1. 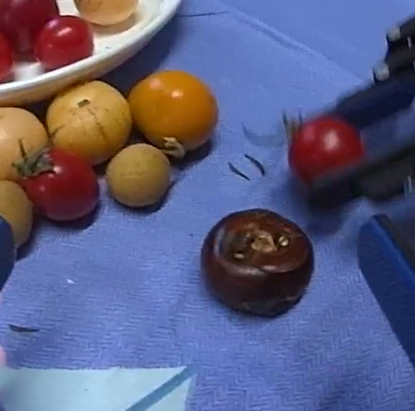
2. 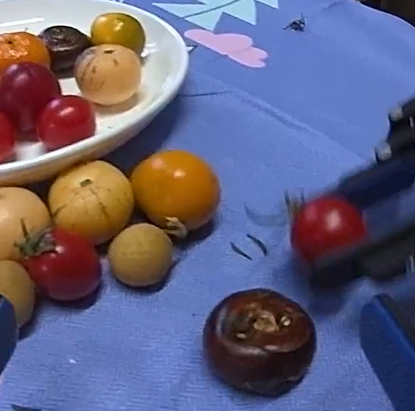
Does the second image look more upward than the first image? yes
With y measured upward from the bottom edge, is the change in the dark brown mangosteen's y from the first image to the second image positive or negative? negative
